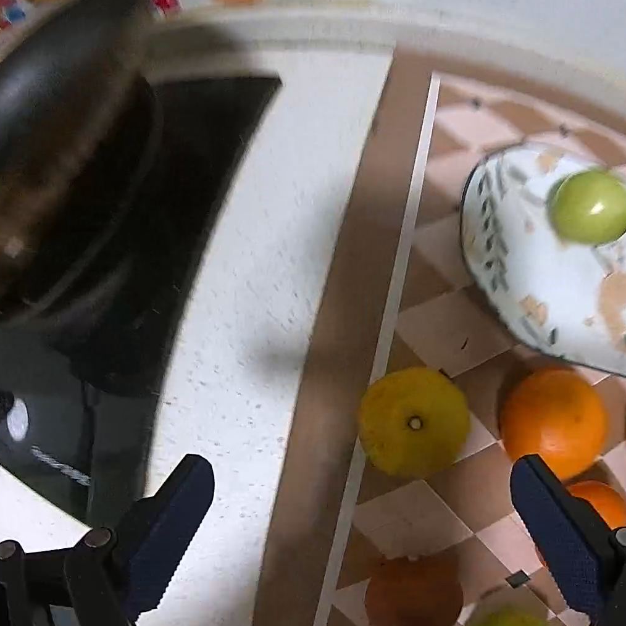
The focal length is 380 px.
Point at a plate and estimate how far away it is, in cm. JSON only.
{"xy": [589, 306], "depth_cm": 22.1}
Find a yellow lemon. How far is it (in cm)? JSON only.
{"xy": [413, 418], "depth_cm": 16.3}
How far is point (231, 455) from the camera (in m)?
0.22
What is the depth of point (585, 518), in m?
0.07
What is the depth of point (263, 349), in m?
0.23
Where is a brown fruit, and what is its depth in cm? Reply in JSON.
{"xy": [413, 599], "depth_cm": 15.7}
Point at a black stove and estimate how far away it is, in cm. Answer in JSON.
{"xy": [57, 396], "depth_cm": 21.9}
